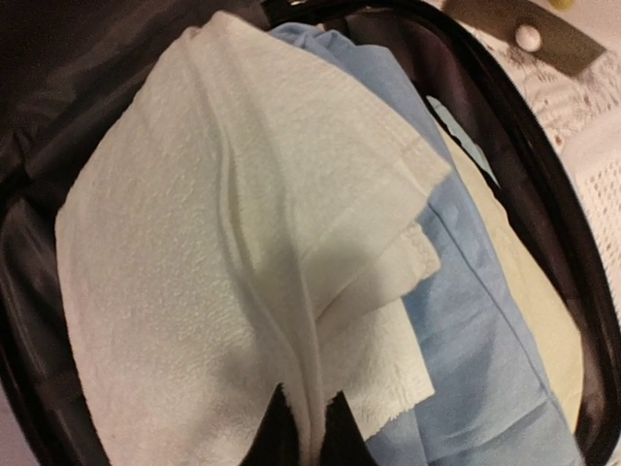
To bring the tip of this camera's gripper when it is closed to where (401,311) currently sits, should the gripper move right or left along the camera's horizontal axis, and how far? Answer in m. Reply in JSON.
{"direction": "right", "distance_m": 0.031}

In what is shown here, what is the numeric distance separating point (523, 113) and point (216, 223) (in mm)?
188

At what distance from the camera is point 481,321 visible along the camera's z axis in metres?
0.112

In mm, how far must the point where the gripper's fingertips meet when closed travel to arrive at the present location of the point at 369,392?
20

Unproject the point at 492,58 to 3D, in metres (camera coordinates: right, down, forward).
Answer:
(0.118, -0.108, 0.169)

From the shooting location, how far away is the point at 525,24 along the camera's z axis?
259mm

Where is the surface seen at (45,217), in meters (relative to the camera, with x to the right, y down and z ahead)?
(-0.217, -0.009, 0.214)

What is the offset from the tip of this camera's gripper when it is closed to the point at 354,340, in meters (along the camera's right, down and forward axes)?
(0.015, -0.016, 0.007)

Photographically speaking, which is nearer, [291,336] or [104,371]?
[291,336]

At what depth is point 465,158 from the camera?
6.23 inches

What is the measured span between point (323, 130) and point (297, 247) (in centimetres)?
4.1

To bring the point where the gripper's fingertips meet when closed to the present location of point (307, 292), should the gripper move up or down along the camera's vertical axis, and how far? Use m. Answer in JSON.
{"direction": "up", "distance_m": 0.033}

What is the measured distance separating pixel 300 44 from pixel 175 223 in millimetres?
98

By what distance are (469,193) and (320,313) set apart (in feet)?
0.284

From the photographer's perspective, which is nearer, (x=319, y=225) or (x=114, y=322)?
(x=319, y=225)

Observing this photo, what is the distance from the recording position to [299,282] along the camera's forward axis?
9.8cm

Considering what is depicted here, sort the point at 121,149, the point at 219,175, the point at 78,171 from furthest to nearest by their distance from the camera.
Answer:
the point at 78,171 > the point at 121,149 > the point at 219,175

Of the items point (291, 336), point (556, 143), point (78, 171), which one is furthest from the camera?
point (556, 143)

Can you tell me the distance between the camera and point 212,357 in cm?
10.9

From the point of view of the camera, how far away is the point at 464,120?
20.9 centimetres

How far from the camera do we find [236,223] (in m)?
0.110

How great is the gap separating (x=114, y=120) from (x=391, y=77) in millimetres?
175

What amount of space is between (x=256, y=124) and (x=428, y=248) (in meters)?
0.075

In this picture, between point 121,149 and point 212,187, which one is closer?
point 212,187

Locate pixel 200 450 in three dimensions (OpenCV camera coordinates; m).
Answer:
(-0.042, 0.087, 0.105)

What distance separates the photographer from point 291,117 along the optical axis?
112 millimetres

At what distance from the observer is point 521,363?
4.13 inches
